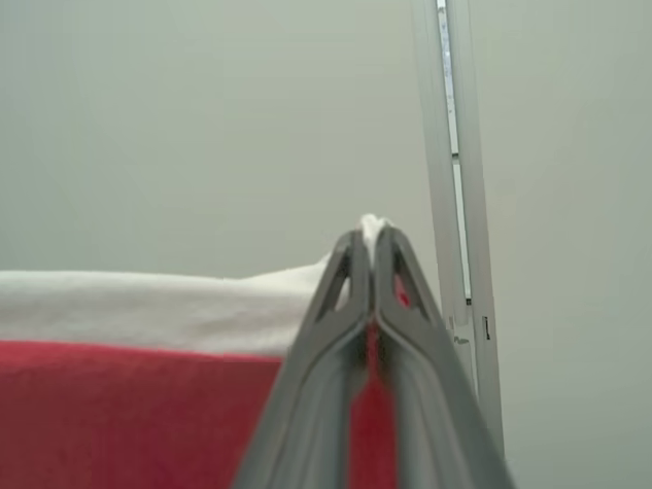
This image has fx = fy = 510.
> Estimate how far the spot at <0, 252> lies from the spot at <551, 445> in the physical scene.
Roughly 952 millimetres in a straight line.
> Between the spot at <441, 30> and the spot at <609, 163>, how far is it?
My estimate is 278 millimetres.
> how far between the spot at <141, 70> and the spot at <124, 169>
~164 millimetres
